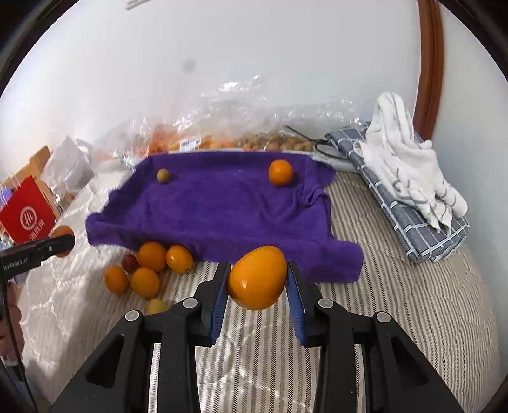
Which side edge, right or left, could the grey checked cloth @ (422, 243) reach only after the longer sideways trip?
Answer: left
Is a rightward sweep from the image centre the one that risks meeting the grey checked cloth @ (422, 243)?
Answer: yes
